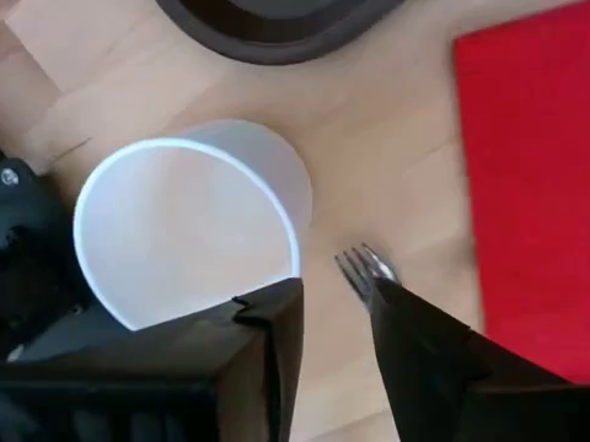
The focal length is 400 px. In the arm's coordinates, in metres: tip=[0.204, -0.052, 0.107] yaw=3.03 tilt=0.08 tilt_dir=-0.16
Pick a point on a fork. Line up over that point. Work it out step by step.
Fork: at (361, 263)
Where the gripper would land: (324, 184)
Offset right in the image ≈ 0.025 m
Offset up in the image ≈ -0.050 m
Image right, in the arm's axes = (cos(yaw), sin(yaw)) = (cos(3.03), sin(3.03)) = (-0.994, 0.111)
Image up, in the arm's axes = (-sin(yaw), cos(yaw)) = (-0.111, -0.994)
Move = offset right * image right + offset up * image up = 0.025 * (-0.994, 0.111) + (-0.050) * (-0.111, -0.994) = (-0.019, 0.052) m
Goal = tip + move = (0.204, -0.052) + (-0.019, 0.052) = (0.185, 0.000) m
Length of the move = sqrt((-0.019)^2 + 0.052^2) = 0.055 m
Lined up already (within 0.02 m)? 0.055 >= 0.02, so no
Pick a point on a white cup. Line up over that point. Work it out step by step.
White cup: at (230, 220)
Where the gripper would land: (324, 184)
Offset right in the image ≈ -0.053 m
Offset up in the image ≈ -0.020 m
Image right, in the arm's axes = (cos(yaw), sin(yaw)) = (cos(3.03), sin(3.03)) = (-0.994, 0.111)
Image up, in the arm's axes = (-sin(yaw), cos(yaw)) = (-0.111, -0.994)
Move = offset right * image right + offset up * image up = -0.053 * (-0.994, 0.111) + (-0.020) * (-0.111, -0.994) = (0.055, 0.014) m
Goal = tip + move = (0.204, -0.052) + (0.055, 0.014) = (0.259, -0.038) m
Length of the move = sqrt(0.055^2 + 0.014^2) = 0.057 m
Lined up already (within 0.02 m)? 0.057 >= 0.02, so no
